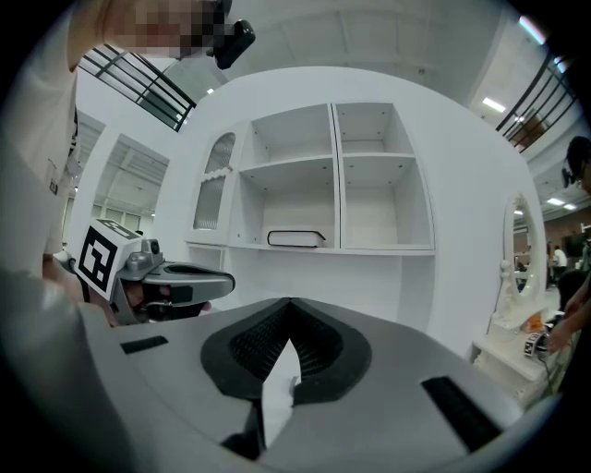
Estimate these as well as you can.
> Between the surface at (x=183, y=305) and the surface at (x=245, y=222), what's closest to the camera?
The surface at (x=183, y=305).
> how far away is the surface at (x=306, y=164) from the surface at (x=183, y=305)
[inches]
20.7 inches.
> Pick the nearer of the surface at (x=285, y=288) and the surface at (x=395, y=254).
The surface at (x=395, y=254).
> Between the surface at (x=280, y=229) and the surface at (x=285, y=288), how far is it, in inches?
11.9 inches.
> please estimate depth for the surface at (x=306, y=164)
[inches]
19.2 inches.
